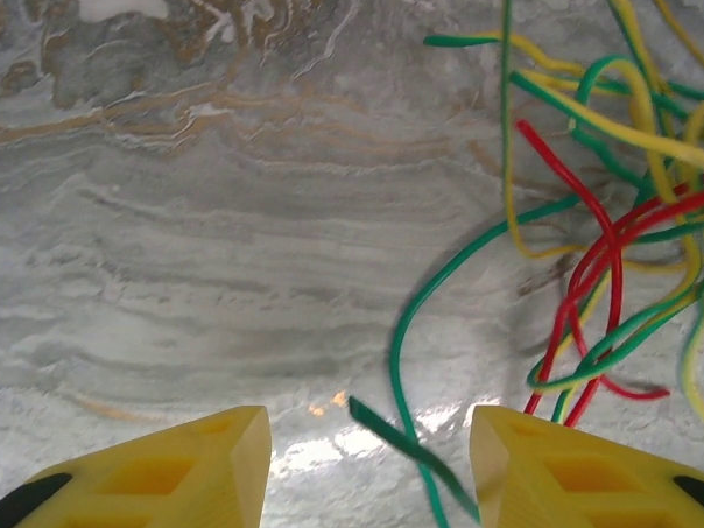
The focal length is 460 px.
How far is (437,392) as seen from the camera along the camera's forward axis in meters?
0.14

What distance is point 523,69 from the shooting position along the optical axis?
0.14 metres

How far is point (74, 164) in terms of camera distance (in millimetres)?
121

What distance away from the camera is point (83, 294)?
124 millimetres

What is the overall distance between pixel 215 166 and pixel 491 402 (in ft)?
0.36

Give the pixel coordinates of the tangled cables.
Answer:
(568, 175)

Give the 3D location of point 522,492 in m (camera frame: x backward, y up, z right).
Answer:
(-0.065, -0.033, 0.024)

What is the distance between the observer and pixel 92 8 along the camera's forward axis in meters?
0.12

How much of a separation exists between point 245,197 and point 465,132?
0.226 ft

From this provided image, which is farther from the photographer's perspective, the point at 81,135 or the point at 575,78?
the point at 575,78

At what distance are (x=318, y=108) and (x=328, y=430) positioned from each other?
3.73 inches

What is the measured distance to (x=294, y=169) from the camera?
13.1cm

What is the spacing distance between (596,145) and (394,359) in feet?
0.31

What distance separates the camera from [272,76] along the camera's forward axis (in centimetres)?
12.8

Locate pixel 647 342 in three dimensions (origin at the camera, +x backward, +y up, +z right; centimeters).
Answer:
(-15.5, -2.7, 10.2)

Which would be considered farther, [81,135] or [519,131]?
[519,131]

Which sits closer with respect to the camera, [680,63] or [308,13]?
[308,13]

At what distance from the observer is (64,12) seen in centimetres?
11.8

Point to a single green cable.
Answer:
(395, 340)

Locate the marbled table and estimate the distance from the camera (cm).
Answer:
(194,270), 12.8 cm
